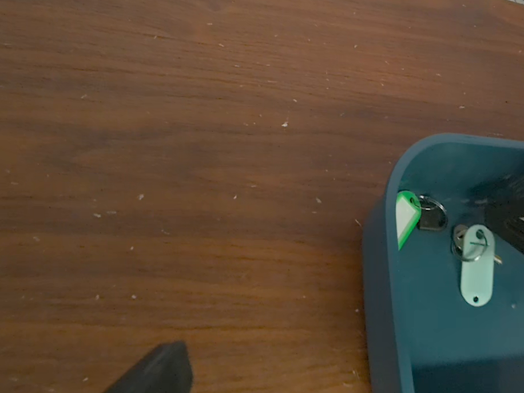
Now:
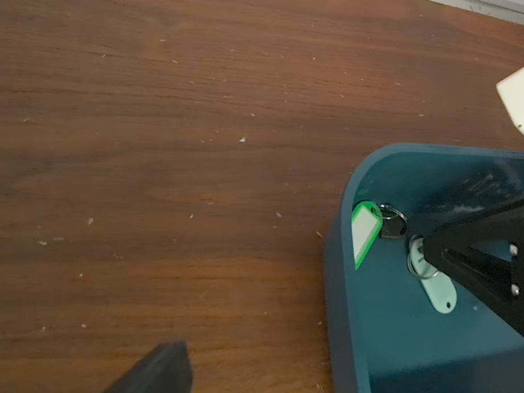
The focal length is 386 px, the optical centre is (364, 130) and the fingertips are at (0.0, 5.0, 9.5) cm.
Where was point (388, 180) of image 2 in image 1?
[430, 171]
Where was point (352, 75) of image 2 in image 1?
[393, 64]
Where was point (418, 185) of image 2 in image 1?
[459, 177]
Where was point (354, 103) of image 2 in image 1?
[394, 92]
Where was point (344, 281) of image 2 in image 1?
[388, 269]
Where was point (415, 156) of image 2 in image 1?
[458, 147]
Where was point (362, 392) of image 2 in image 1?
[405, 380]
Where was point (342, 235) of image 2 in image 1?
[386, 223]
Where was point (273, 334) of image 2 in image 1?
[311, 318]
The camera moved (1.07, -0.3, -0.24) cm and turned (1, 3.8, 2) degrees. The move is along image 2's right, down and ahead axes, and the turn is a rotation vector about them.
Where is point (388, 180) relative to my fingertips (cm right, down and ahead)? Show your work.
Same point in image 1: (430, 171)
Lens distortion: small
Corrected for the turn = (430, 171) rotated by (-1, -3.8, -2) degrees = (406, 176)
Disparity in x = 406 - 388 = 18 px
Pixels from centre = 406 - 364 = 42 px
Depth = (focal length * move right - pixels from centre * move ahead) / disparity = (386 * 1.07 - 42 * (-0.24)) / 18 = (413.02 - (-10.08)) / 18 = 423.1 / 18 = 23.5 cm
Right of the camera: about 1.5 cm
Down from the camera: about 2.8 cm
From the fingertips = (right, down, depth) - fingertips = (1.5, 2.8, 23.5) - (0.0, 5.0, 9.5) = (1.5, -2.2, 14.0) cm
Would the fingertips close on that exact spot? no
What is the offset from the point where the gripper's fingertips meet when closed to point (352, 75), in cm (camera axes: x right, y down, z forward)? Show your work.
Same point in image 1: (393, 64)
Lens distortion: small
Corrected for the turn = (393, 64) rotated by (-1, -3.8, -2) degrees = (365, 71)
Disparity in x = 365 - 352 = 13 px
Pixels from centre = 365 - 364 = 1 px
Depth = (focal length * move right - pixels from centre * move ahead) / disparity = (386 * 1.07 - 1 * (-0.24)) / 13 = (413.02 - (-0.24)) / 13 = 413.26 / 13 = 31.8 cm
Right of the camera: about -1.0 cm
Down from the camera: about -4.3 cm
From the fingertips = (right, down, depth) - fingertips = (-1.0, -4.3, 31.8) - (0.0, 5.0, 9.5) = (-1.0, -9.3, 22.3) cm
Would the fingertips close on that exact spot? no
